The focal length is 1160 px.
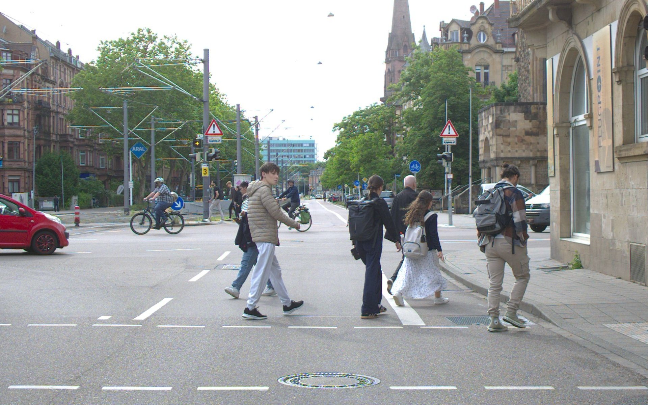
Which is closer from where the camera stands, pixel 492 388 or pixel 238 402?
pixel 238 402

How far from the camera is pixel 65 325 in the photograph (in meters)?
12.6

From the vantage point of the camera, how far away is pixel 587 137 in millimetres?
21193

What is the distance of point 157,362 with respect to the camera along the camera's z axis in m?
9.93

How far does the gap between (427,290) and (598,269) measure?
5136 mm

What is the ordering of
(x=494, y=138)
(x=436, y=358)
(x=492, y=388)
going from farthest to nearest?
(x=494, y=138), (x=436, y=358), (x=492, y=388)

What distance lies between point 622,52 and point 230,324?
7.98 metres

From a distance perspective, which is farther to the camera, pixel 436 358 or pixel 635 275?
pixel 635 275

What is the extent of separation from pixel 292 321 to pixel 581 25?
30.9ft

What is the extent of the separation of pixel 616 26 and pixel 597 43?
100 cm

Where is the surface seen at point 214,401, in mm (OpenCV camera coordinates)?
(-747, 1410, 8078)

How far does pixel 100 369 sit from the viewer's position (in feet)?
31.0

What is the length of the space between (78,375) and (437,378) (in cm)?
284

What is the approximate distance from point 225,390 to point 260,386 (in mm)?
264

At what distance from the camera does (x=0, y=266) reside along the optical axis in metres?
21.9

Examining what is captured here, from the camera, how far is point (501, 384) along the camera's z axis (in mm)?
8838

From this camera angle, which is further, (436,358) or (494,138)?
(494,138)

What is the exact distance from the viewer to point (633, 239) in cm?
1701

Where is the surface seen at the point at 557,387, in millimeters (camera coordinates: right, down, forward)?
(1775, 1413, 8702)

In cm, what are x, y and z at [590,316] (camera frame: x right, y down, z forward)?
(305, 133, 1315)

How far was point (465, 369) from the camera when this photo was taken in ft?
31.2

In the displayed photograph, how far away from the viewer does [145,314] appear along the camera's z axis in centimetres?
1385

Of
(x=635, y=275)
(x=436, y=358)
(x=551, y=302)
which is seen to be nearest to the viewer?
(x=436, y=358)
